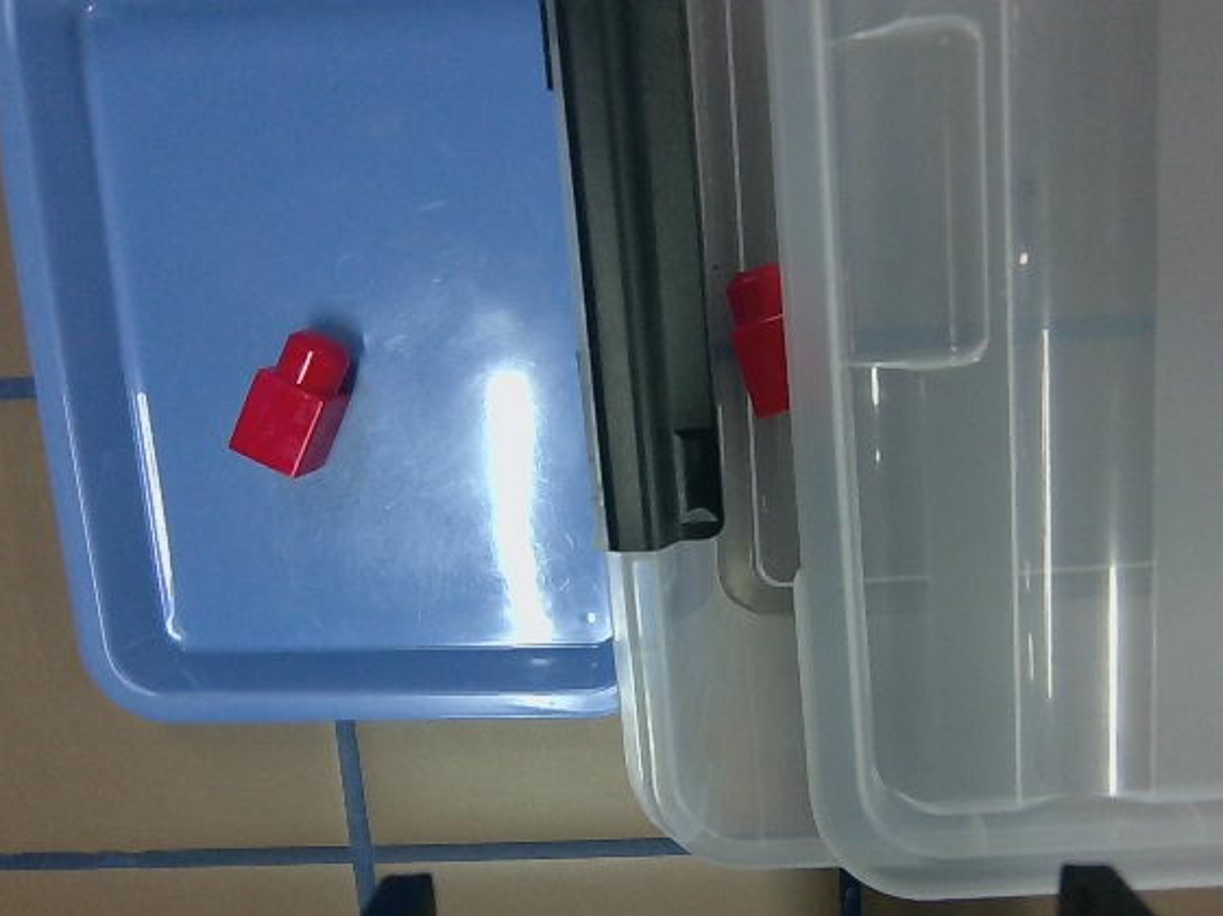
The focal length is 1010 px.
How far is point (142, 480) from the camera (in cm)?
45.7
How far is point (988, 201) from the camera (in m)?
0.414
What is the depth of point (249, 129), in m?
0.423
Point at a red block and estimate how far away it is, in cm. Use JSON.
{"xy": [295, 404], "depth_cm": 41.8}
